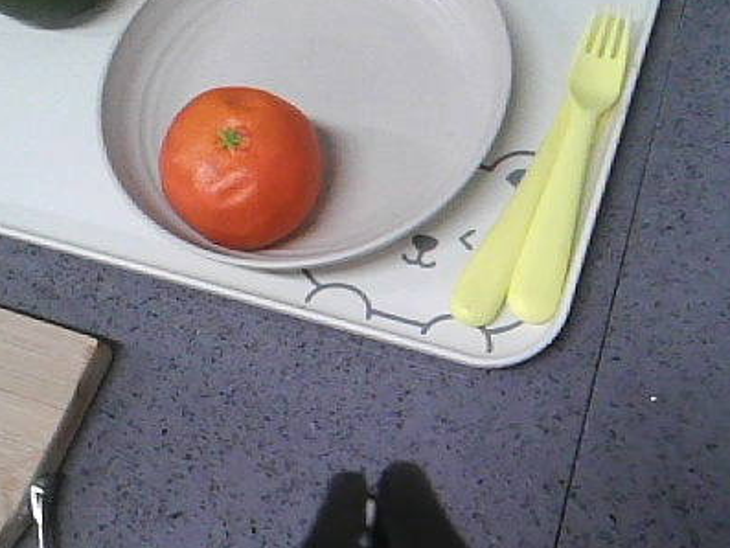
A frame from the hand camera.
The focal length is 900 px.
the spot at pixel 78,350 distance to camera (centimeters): 40.0
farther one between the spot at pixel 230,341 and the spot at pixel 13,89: spot at pixel 13,89
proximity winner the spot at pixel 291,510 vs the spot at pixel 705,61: spot at pixel 291,510
